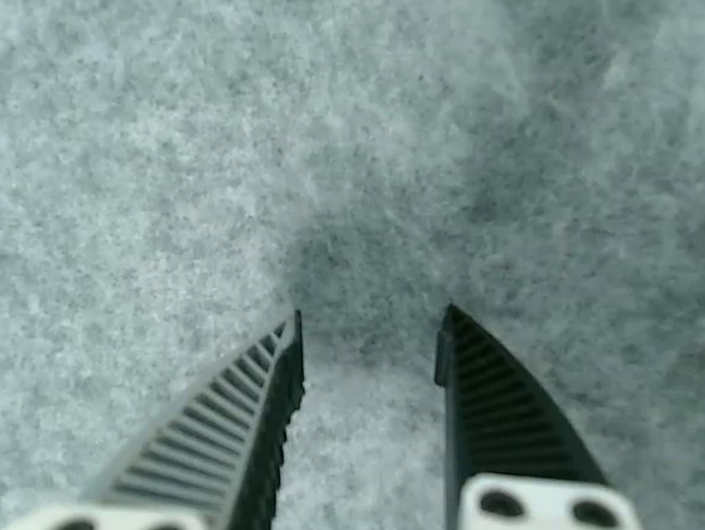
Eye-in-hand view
Depth estimate for the spot at (x=557, y=192), please. Use centimetres. No need to be exact.
Answer:
11 centimetres
Give an estimate of the distance between the spot at (x=123, y=185) and the spot at (x=387, y=83). Use centimetres. No need to be exact.
Answer:
6 centimetres
Where along the depth axis is the spot at (x=387, y=83), counting from the camera? Use centimetres. No need to be exact.
Answer:
11 centimetres
the depth at the spot at (x=693, y=113)? Use centimetres. No need to be exact.
Answer:
11 centimetres
Estimate depth: the spot at (x=28, y=191). Use centimetres. No need to be exact.
Answer:
13 centimetres
Tell me if the spot at (x=123, y=185) is nearer to the camera than 7 centimetres.
Answer:
no
